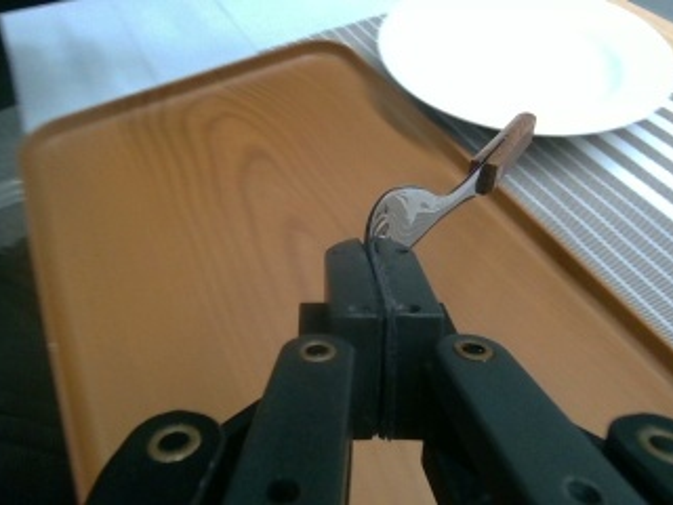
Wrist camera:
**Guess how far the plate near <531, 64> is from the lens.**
About 370 mm

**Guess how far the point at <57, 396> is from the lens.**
About 229 mm

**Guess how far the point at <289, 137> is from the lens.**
About 328 mm

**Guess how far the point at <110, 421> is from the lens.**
About 210 mm

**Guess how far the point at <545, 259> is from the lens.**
About 260 mm

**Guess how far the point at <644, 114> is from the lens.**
About 305 mm

